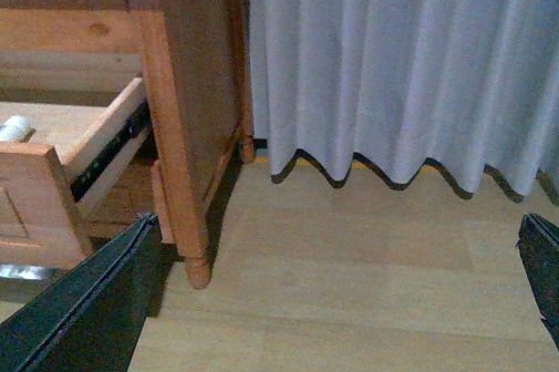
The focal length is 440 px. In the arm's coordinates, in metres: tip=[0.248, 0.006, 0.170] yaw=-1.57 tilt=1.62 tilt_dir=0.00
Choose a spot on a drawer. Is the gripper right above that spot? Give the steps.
Drawer: at (21, 198)
Going straight down, the gripper lands: below the picture
Error right in the picture ≈ -0.241 m
Error up in the picture ≈ 0.212 m
Picture right, in the arm's axes = (cos(yaw), sin(yaw)) = (cos(-1.57), sin(-1.57)) = (0.001, -1.000)
Picture up, in the arm's axes = (-sin(yaw), cos(yaw)) = (1.000, 0.001)
Move = error right × picture right + error up × picture up = -0.241 × (0.001, -1.000) + 0.212 × (1.000, 0.001) = (0.212, 0.241) m
Goal = tip + move = (0.248, 0.006) + (0.212, 0.241) = (0.460, 0.247) m
Length of the move = √(0.212² + 0.241²) = 0.321 m
Lined up (within 0.02 m)? 0.321 ≥ 0.02, so no
